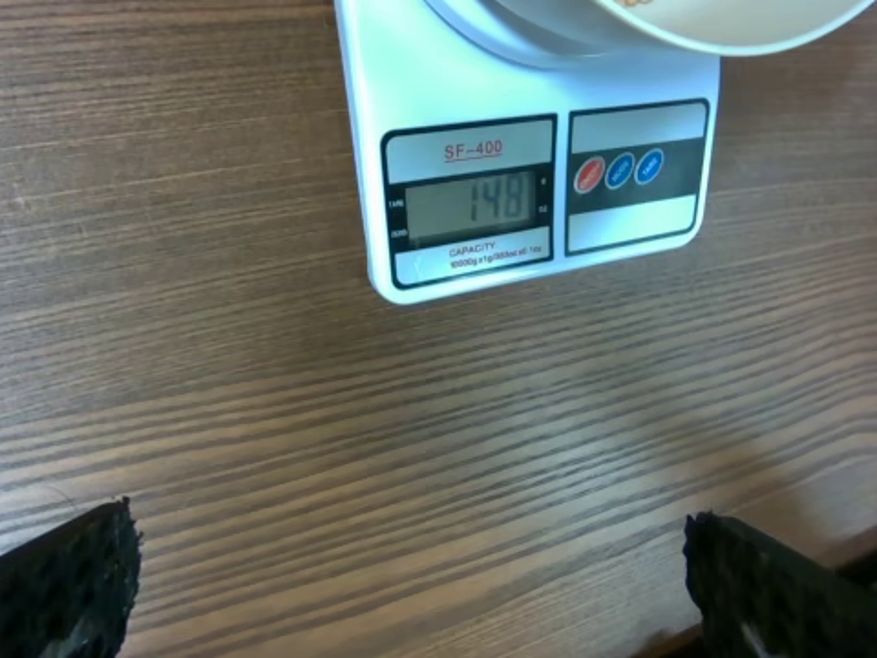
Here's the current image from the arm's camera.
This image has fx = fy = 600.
Is my end effector aligned on the display inside 4 centimeters?
Yes
Quick sanity check: is the white scale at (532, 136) closer than 30 centimeters to the end effector tips?
Yes
how much further does the gripper need to advance to be level with the display
Looks like 14.1 centimeters.
